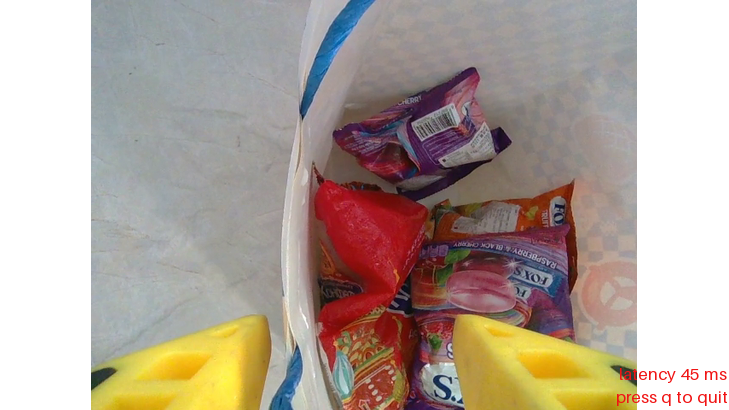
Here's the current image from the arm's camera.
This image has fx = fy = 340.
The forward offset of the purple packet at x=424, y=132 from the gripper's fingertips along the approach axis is 7.7 inches.
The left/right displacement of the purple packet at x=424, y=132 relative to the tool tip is 2.0 inches to the right.
